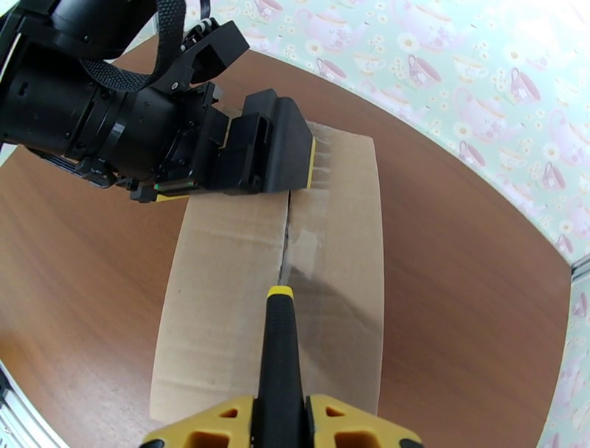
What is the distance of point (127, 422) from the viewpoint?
26.1 cm

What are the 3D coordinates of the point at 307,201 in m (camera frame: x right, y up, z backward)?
(0.015, 0.029, -0.199)

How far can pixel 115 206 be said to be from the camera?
1.183 ft

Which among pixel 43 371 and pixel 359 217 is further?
pixel 43 371

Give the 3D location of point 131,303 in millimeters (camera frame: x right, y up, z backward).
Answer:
(-172, -65, -316)

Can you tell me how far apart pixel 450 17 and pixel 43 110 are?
1.702 feet

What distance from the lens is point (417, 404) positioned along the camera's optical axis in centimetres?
30.7

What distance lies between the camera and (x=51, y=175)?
367 millimetres

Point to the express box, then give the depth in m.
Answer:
(222, 310), 0.164 m

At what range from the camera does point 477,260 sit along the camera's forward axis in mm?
400

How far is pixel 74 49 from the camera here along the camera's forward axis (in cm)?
8.4

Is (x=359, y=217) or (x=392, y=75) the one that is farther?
(x=392, y=75)

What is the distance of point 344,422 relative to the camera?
69 mm

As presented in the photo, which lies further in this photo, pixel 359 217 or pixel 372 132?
pixel 372 132

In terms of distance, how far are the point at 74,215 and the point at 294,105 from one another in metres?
0.344

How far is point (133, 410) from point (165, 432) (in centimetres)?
28.3

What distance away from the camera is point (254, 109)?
0.545ft

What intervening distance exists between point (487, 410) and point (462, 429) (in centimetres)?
5.4
